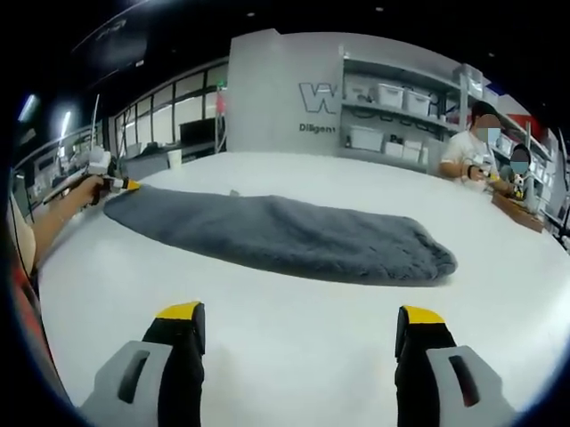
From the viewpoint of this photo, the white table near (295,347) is 12.2 cm away.
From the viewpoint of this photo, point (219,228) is 25.9 cm away.
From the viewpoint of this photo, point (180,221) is 27.2 cm away.
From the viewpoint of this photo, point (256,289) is 17.6 cm away.
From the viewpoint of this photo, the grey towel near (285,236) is 24.5 cm away.
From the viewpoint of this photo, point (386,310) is 15.2 cm away.
